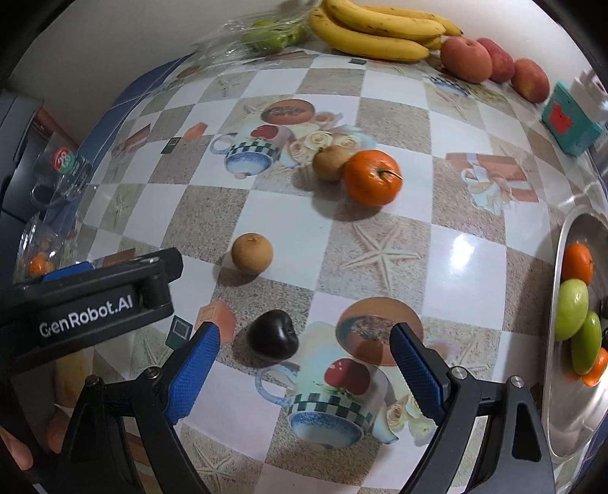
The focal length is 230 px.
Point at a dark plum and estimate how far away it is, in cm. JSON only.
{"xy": [272, 339], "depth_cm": 11.5}
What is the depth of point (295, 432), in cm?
11.5
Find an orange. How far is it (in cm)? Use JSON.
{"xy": [373, 177], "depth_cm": 12.3}
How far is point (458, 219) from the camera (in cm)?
13.7
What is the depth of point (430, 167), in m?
0.150
